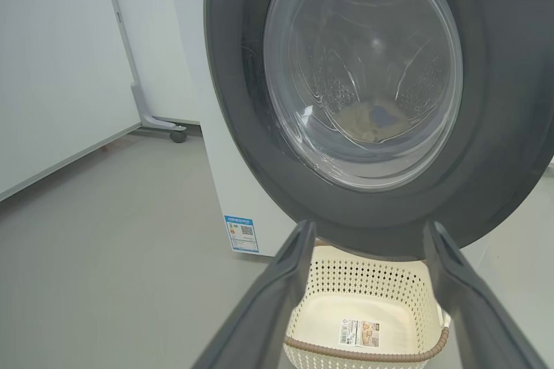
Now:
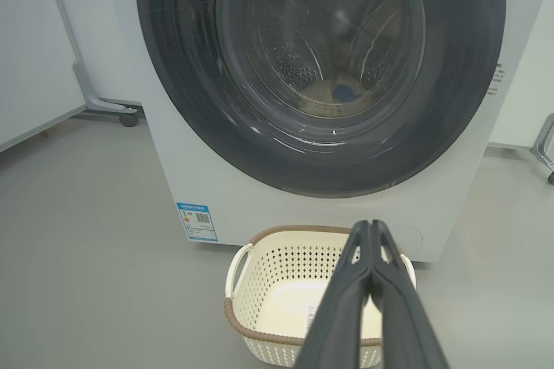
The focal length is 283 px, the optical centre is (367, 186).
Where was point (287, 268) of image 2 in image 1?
[323, 281]
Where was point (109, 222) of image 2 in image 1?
[161, 231]
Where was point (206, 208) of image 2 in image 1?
[250, 221]
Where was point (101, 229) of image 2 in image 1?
[153, 237]
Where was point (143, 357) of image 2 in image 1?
[189, 360]
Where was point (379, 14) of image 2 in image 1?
[418, 44]
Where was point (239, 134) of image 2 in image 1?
[285, 154]
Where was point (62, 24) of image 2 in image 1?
[124, 50]
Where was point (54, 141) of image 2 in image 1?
[113, 155]
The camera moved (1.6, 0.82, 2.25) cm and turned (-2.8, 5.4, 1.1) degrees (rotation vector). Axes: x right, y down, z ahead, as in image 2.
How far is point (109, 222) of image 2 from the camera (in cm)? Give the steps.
Same point in image 1: (161, 231)
Lens distortion: too large to triangulate
Depth by eye: about 70.6 cm
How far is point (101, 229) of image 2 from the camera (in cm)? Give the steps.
Same point in image 1: (153, 237)
Lens distortion: too large to triangulate
Depth by eye: about 68.4 cm
